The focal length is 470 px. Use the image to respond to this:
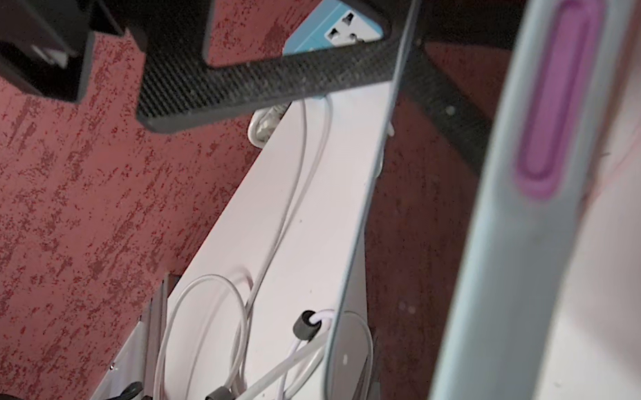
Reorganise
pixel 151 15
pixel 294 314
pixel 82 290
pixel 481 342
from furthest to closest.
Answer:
pixel 82 290
pixel 294 314
pixel 151 15
pixel 481 342

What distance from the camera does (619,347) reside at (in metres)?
0.129

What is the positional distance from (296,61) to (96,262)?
1.874 feet

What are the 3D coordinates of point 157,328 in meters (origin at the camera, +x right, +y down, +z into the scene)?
(-0.194, 0.144, 0.540)

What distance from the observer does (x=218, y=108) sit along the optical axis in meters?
0.118

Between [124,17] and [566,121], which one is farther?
[124,17]

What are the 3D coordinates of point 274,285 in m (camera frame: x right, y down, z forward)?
(-0.034, 0.059, 0.336)

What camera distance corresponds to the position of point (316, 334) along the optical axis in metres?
0.236

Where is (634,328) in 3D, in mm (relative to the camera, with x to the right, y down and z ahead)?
(89, 34, 129)

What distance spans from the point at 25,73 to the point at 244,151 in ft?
1.620

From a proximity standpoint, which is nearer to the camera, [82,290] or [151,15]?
[151,15]

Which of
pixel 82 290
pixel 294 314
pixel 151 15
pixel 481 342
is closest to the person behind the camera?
pixel 481 342

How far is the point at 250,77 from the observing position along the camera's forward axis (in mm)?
120

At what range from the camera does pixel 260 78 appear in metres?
0.120

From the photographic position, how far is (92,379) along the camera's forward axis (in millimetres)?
661

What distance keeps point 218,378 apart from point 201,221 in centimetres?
31.3

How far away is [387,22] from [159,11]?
2.25 inches

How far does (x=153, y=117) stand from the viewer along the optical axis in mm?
116

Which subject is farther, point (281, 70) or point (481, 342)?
point (281, 70)

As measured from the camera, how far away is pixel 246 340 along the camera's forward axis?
0.327 meters

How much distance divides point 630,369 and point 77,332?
673 millimetres

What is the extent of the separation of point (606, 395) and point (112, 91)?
0.548m

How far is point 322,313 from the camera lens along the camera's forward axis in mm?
238
